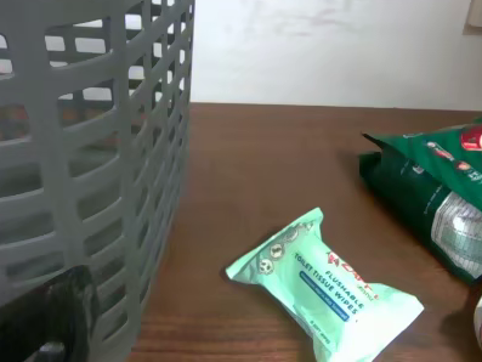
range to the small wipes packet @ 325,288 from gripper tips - 18.1 cm
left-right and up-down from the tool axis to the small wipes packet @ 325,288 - 2.1 cm right, 12.7 cm down
